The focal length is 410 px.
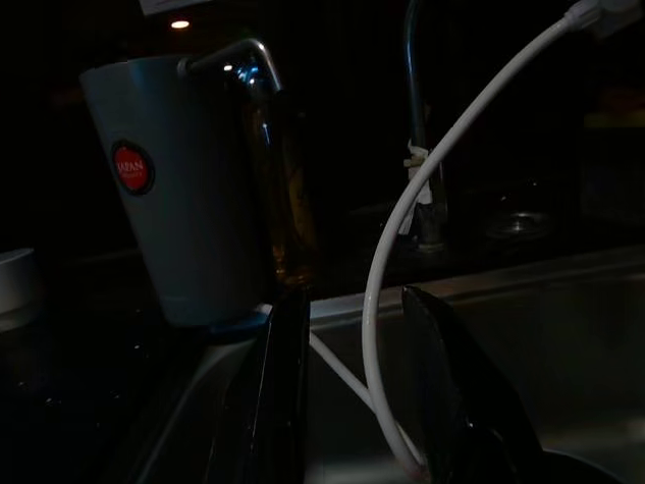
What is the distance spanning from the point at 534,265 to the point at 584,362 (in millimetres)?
112

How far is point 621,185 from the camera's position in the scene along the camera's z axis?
0.455 m

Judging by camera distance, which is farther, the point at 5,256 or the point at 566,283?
the point at 5,256

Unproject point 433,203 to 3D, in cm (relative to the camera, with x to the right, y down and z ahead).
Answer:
(11.8, -4.1, 43.4)

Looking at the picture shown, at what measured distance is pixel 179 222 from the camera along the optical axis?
0.380 meters

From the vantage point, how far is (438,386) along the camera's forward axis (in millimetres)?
78

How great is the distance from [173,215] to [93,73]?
13.4cm

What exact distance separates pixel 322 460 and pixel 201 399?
162 mm

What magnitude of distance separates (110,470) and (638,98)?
587 millimetres

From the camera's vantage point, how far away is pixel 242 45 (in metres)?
0.288

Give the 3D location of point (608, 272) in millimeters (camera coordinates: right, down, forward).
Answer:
(296, 32, 419)

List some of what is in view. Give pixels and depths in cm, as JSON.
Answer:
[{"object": "grey tumbler", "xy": [179, 191], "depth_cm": 37.1}, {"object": "white hose", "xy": [387, 240], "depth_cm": 32.7}]

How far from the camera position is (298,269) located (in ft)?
1.564

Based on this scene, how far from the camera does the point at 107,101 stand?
0.343 meters

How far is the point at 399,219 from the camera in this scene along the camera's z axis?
1.089 feet

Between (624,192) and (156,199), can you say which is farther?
(624,192)

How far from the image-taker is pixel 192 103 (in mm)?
354

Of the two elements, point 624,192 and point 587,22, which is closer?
point 587,22
